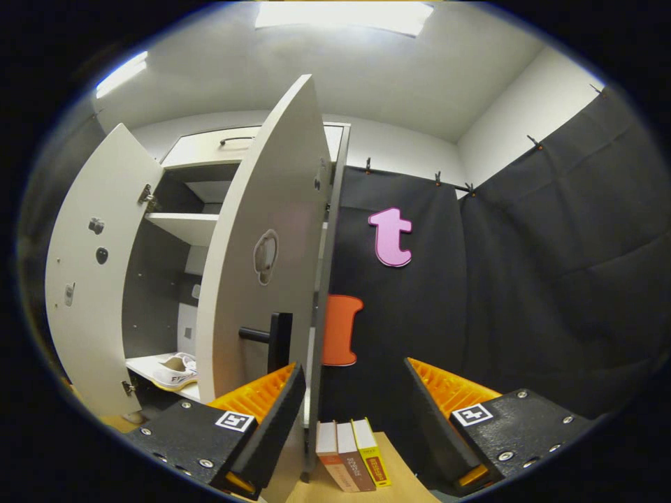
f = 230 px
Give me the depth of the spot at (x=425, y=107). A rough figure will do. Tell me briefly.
Depth: 163 cm.
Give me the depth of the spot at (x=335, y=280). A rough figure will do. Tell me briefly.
Depth: 84 cm.
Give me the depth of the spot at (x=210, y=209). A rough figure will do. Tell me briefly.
Depth: 73 cm.
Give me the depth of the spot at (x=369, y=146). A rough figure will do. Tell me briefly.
Depth: 179 cm.
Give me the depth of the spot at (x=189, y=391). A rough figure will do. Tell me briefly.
Depth: 33 cm.
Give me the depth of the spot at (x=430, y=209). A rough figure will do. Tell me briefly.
Depth: 100 cm.
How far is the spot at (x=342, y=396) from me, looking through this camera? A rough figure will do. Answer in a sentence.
The camera is 67 cm from the spot at (x=342, y=396).
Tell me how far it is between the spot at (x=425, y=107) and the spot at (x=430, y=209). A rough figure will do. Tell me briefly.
Just about 159 cm.
